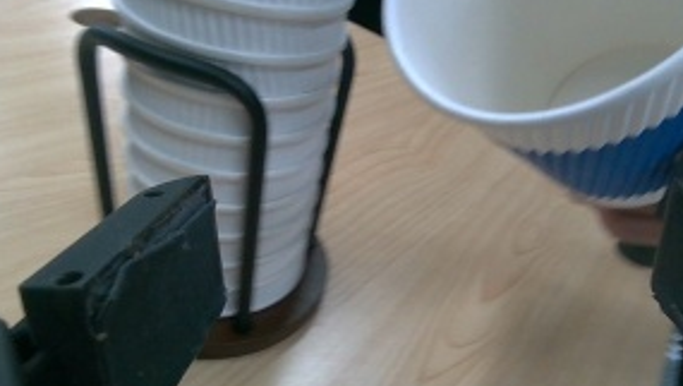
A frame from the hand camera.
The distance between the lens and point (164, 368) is 82 mm.
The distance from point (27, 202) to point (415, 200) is 223 mm.
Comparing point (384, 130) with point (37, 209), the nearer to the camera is point (37, 209).
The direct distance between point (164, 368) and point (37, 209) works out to 240 mm.
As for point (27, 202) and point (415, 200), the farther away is point (415, 200).
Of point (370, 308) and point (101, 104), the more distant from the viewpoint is point (370, 308).
